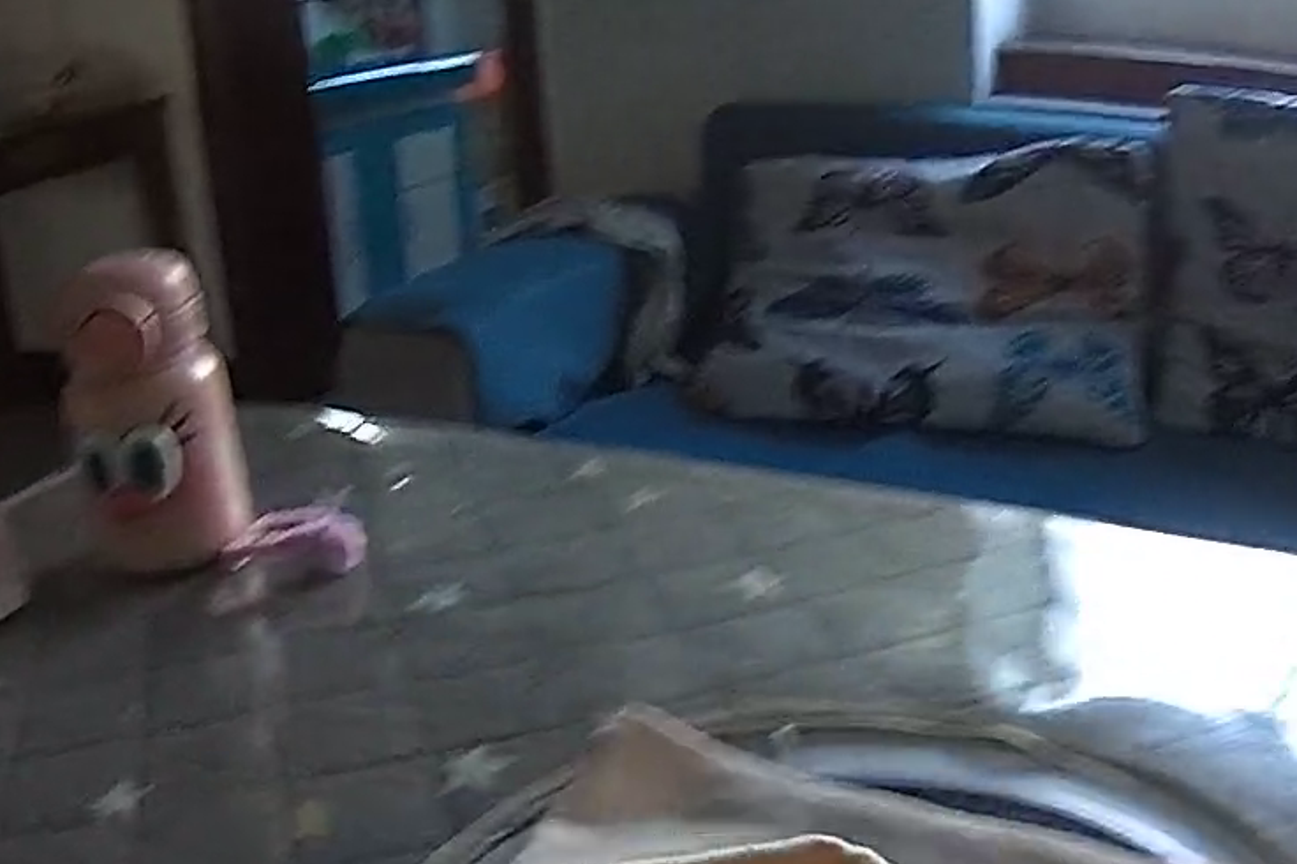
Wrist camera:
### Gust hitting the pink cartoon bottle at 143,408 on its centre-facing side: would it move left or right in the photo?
left

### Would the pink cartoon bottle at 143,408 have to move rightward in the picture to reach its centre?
yes

